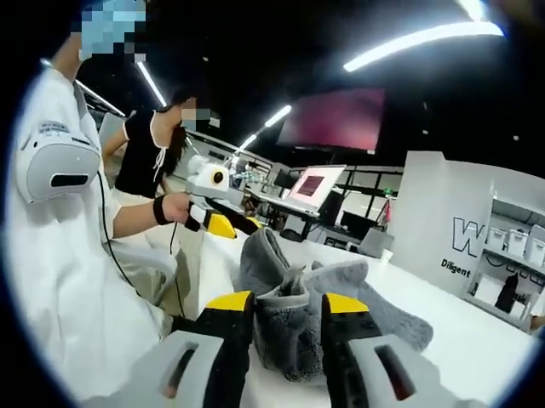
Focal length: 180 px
Operator: Determine whether the point at (216, 119) is located at a distance greater than 30ft from the camera. Reply YES or NO.
Robot: NO
Operator: what depth is the point at (398, 283) at
Robot: 1.8ft
Operator: What's the depth to the point at (239, 113)?
Robot: 12.8ft
Operator: I want to know how far the point at (367, 207) is from the camera.
Robot: 12.8ft
Operator: Does the point at (225, 253) or the point at (353, 242) sit farther from the camera?
Robot: The point at (353, 242)
